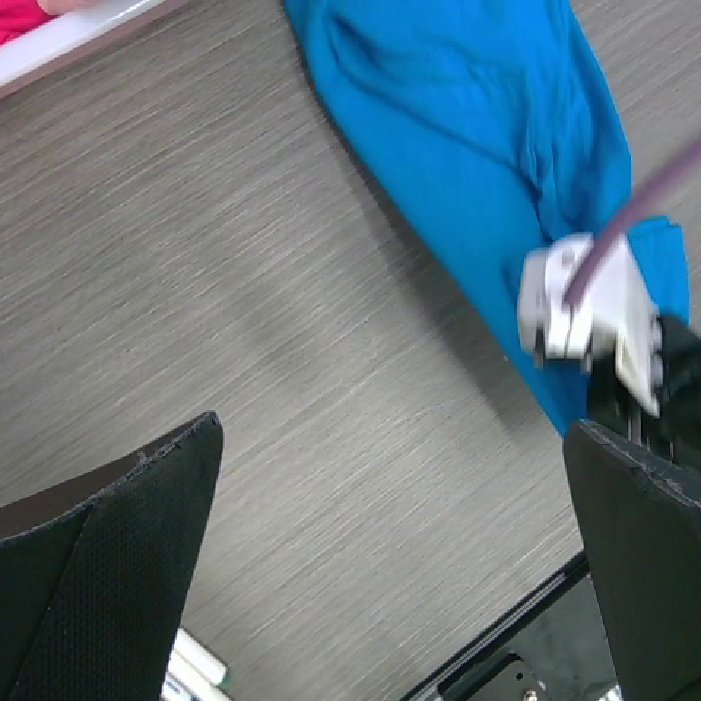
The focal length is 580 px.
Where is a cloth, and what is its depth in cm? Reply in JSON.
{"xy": [475, 108], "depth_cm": 39.9}
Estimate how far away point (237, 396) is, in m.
0.39
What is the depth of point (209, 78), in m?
0.37
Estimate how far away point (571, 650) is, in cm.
47.5
